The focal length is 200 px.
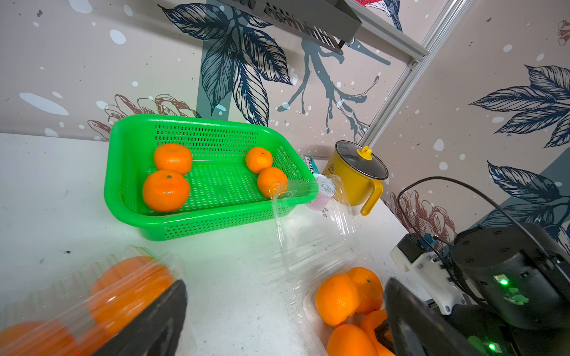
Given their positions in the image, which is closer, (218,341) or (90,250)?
(218,341)

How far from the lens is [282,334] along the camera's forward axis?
0.306m

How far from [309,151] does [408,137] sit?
348 mm

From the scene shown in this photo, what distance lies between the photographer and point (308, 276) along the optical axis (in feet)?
1.289

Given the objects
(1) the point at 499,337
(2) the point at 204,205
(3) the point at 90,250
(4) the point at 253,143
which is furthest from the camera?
(4) the point at 253,143

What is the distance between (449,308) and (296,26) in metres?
0.459

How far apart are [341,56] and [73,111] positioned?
0.669 metres

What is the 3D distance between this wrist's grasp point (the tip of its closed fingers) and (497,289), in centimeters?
20.2

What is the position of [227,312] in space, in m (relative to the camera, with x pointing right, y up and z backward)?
(-0.084, -0.195, -0.301)

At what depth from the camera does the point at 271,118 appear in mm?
634

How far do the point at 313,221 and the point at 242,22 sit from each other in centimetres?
46.9

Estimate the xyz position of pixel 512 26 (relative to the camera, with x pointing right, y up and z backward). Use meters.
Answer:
(0.551, 0.332, -0.479)

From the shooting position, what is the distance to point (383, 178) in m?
0.550

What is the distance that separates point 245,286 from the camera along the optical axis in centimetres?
33.7

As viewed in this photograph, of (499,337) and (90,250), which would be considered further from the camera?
(90,250)

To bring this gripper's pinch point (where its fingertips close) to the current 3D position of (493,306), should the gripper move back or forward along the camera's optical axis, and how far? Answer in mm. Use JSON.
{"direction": "forward", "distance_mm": 86}

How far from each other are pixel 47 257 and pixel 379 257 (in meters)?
0.615

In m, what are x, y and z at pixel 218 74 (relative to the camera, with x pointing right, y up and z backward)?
(-0.161, 0.233, -0.497)

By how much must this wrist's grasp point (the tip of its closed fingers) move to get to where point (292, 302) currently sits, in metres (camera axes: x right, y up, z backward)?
(0.015, -0.158, -0.251)

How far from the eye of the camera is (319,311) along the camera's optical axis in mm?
315

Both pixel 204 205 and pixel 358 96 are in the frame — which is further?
pixel 358 96

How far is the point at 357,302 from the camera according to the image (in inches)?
12.53

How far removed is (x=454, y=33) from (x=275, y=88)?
55.1cm

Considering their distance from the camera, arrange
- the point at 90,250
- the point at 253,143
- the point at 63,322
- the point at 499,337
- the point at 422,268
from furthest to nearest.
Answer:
the point at 253,143 → the point at 90,250 → the point at 422,268 → the point at 499,337 → the point at 63,322

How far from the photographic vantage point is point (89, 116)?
1.455 feet

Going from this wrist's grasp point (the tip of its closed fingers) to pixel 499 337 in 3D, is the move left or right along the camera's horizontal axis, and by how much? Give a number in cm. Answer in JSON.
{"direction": "right", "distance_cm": 21.0}

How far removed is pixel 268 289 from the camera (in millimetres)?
347
